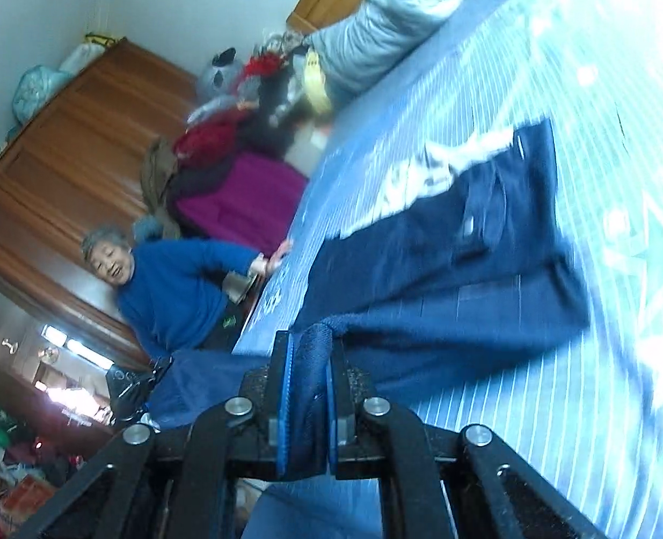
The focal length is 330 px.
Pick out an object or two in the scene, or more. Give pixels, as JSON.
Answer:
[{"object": "bed", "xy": [634, 221]}]

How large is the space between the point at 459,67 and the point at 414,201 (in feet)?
1.464

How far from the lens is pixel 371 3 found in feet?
3.382

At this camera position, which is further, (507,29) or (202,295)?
(202,295)

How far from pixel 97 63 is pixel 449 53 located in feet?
7.446

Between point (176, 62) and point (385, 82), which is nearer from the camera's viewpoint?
point (385, 82)

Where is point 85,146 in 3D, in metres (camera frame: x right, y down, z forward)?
(-1.422, -0.718, 1.457)

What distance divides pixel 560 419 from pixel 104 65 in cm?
270.9

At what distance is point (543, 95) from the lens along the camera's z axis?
0.373 meters

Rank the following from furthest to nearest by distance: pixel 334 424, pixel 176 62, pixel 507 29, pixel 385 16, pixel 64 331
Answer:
pixel 176 62 → pixel 64 331 → pixel 385 16 → pixel 507 29 → pixel 334 424

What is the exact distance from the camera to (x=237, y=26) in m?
1.687

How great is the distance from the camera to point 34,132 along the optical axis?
1.261 metres

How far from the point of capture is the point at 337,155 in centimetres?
117.1

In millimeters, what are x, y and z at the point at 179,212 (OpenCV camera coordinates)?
(-642, -240, 1296)

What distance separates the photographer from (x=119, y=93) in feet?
5.391

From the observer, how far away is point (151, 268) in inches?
44.84

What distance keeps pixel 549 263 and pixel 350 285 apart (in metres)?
0.343

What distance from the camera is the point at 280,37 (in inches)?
64.90
